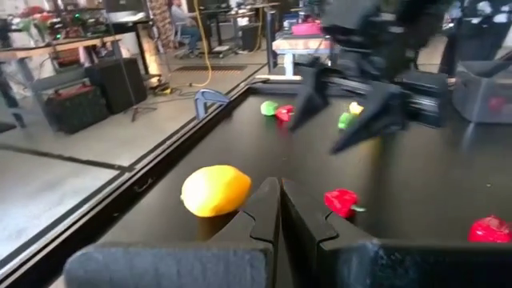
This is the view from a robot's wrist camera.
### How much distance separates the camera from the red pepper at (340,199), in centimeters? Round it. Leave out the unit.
29

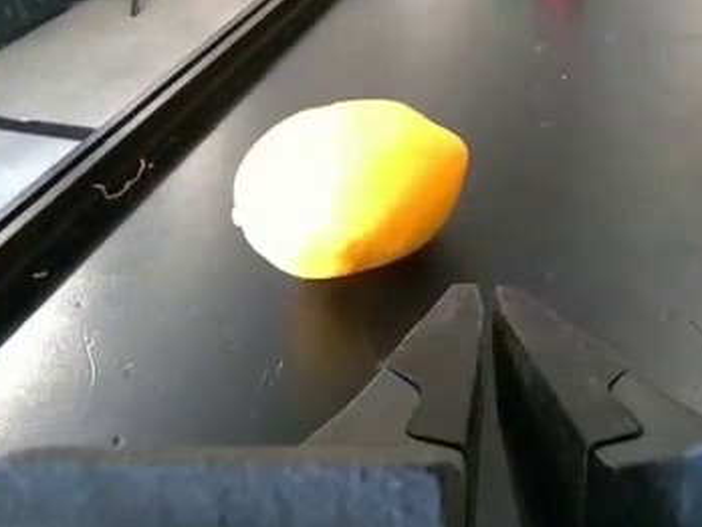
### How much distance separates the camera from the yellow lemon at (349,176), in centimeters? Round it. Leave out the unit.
20

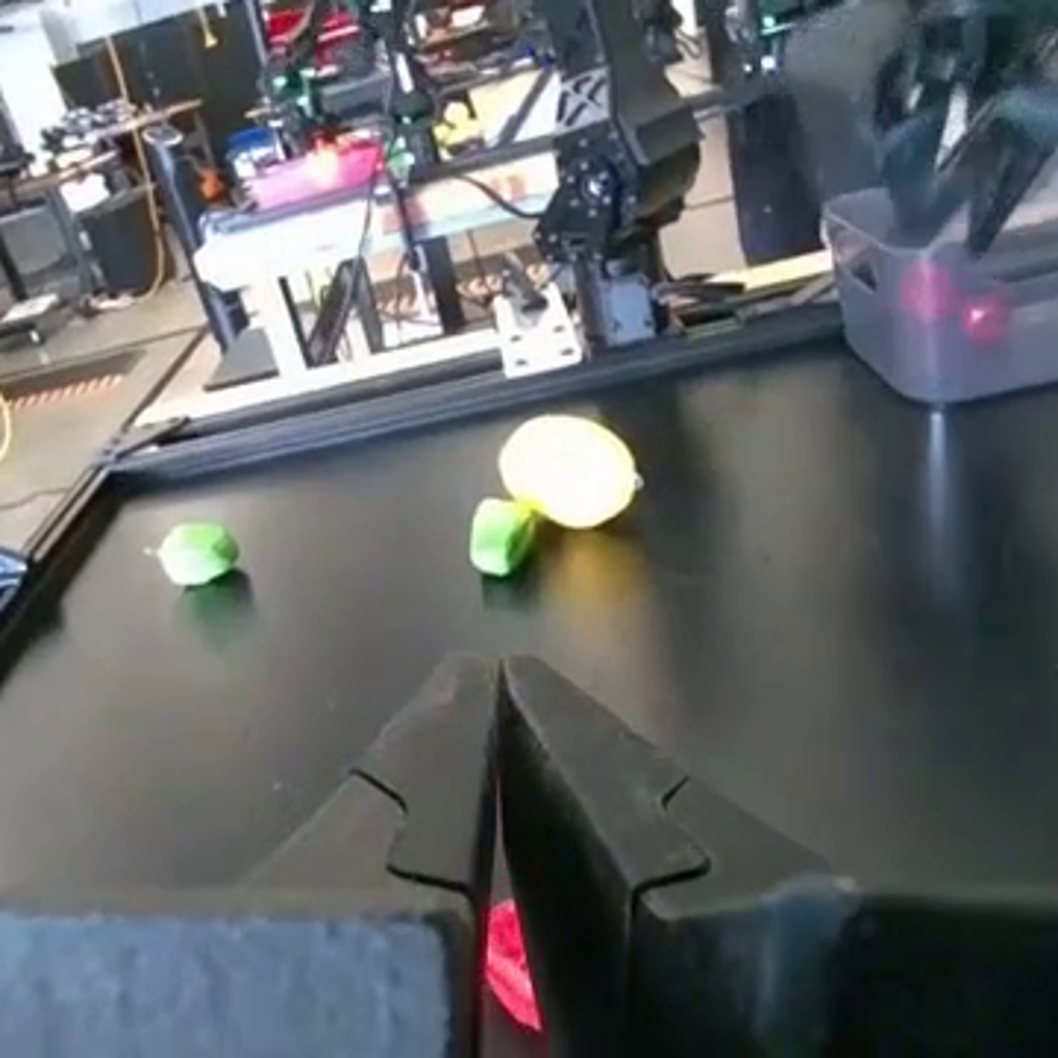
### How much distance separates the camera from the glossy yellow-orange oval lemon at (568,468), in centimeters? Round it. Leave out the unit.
44

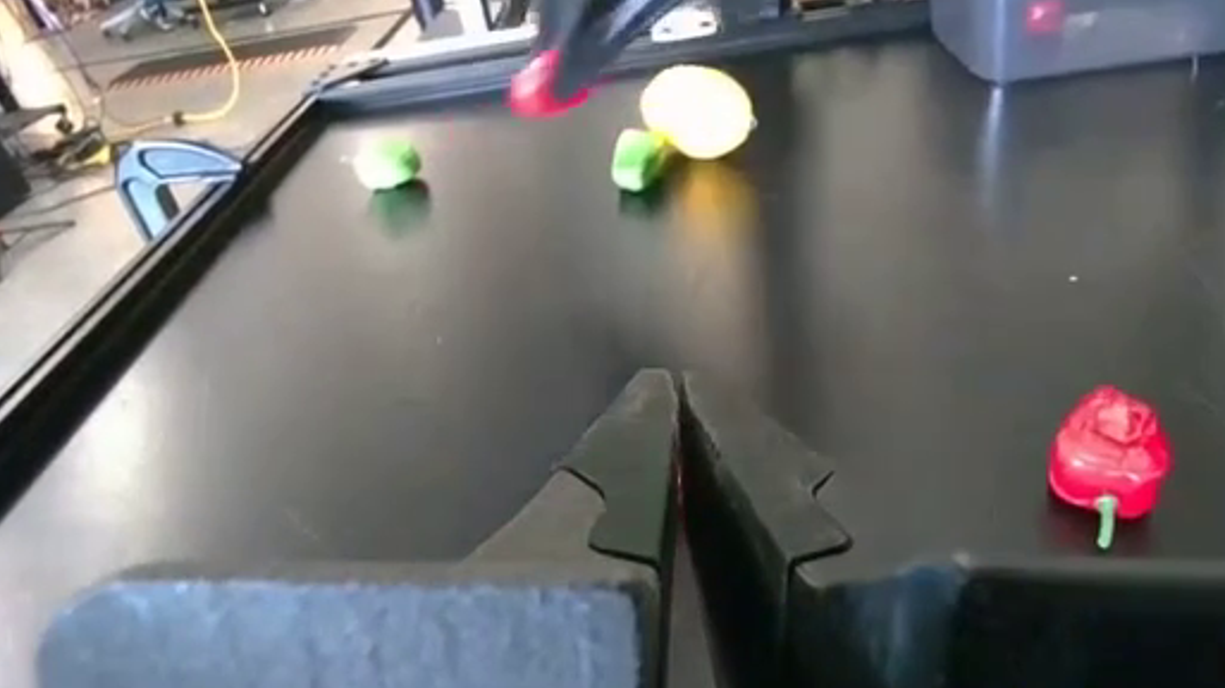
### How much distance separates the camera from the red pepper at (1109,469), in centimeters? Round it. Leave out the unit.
21

